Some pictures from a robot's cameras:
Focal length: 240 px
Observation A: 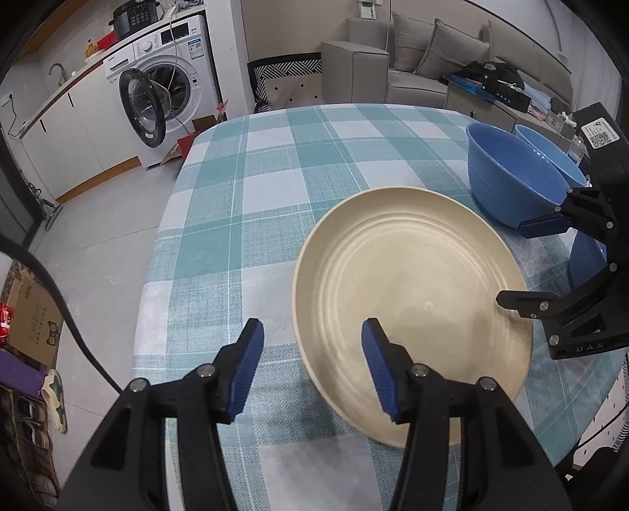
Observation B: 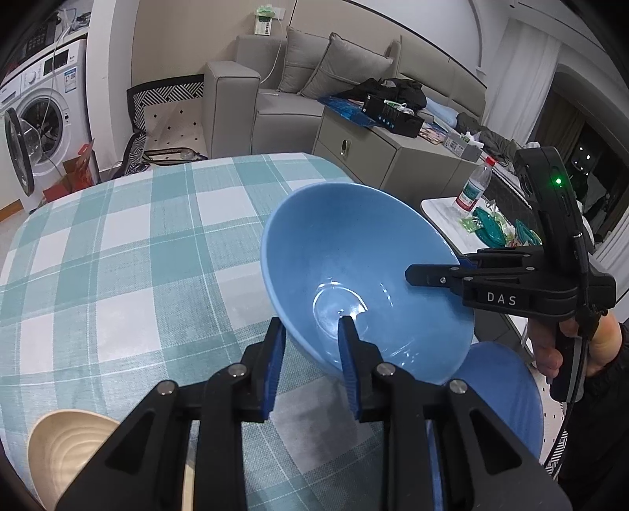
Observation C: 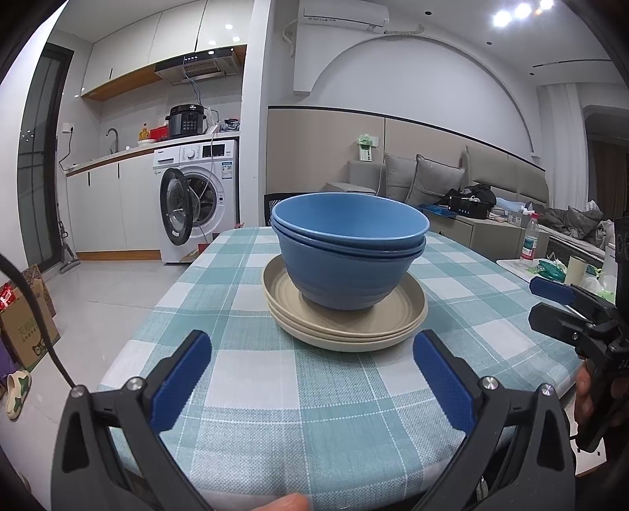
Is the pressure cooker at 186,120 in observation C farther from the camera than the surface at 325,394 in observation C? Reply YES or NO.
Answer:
YES
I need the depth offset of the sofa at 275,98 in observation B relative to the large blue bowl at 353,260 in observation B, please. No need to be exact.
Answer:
~83 cm
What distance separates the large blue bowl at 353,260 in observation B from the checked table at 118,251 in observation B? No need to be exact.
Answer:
~28 cm
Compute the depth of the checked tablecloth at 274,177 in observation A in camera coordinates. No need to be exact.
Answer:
~29 cm
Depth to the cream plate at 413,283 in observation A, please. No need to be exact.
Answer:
~18 cm
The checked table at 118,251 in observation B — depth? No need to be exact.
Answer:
~23 cm
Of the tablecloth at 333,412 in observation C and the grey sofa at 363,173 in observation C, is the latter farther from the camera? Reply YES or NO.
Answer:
YES
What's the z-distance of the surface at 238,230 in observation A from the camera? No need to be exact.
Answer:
~24 cm
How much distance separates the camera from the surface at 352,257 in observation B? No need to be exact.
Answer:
~22 cm
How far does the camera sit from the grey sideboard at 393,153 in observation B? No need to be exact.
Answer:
~59 cm
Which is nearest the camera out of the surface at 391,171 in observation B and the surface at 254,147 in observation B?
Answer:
the surface at 391,171 in observation B
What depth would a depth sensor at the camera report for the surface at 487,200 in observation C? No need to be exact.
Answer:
~143 cm
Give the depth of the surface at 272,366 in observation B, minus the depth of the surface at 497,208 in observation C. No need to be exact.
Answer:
-138 cm
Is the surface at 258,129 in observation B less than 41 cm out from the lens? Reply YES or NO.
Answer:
NO
